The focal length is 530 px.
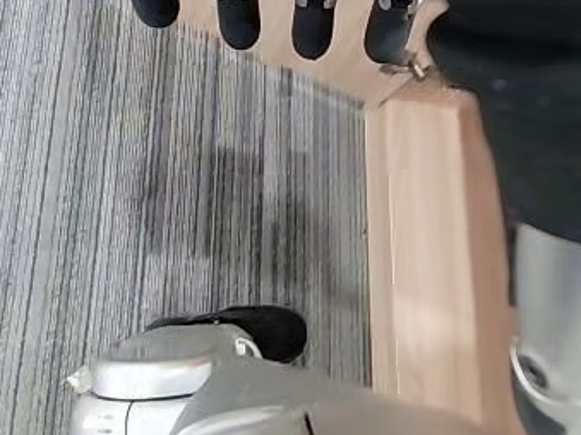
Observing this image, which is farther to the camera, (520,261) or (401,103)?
(401,103)

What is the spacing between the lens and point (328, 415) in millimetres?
179

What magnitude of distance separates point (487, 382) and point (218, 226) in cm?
36.5

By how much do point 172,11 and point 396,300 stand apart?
52.0 centimetres

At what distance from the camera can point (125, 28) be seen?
2.156 ft

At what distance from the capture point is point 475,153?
695 mm

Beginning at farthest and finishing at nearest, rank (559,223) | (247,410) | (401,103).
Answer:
(401,103) > (247,410) > (559,223)

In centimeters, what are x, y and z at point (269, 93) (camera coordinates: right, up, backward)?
(-2.8, 16.7, -70.1)

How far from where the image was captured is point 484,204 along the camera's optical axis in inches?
27.13

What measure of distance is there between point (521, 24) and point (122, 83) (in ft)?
2.123

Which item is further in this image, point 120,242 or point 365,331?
point 365,331

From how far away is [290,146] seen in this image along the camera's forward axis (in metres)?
0.699

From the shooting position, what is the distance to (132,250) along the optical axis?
0.620 m

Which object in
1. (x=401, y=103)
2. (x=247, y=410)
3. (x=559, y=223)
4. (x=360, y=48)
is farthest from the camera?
(x=401, y=103)

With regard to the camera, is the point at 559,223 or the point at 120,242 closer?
the point at 559,223

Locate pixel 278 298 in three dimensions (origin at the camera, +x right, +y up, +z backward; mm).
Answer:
(-15, -98, -664)

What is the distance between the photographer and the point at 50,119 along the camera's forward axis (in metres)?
0.615

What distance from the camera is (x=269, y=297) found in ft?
2.168

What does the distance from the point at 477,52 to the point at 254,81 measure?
0.657m

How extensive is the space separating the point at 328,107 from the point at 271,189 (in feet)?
0.472

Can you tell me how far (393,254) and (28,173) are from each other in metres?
0.433

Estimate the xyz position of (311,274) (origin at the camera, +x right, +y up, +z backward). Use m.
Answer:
(0.025, -0.071, -0.682)

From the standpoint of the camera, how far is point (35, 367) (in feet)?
1.877
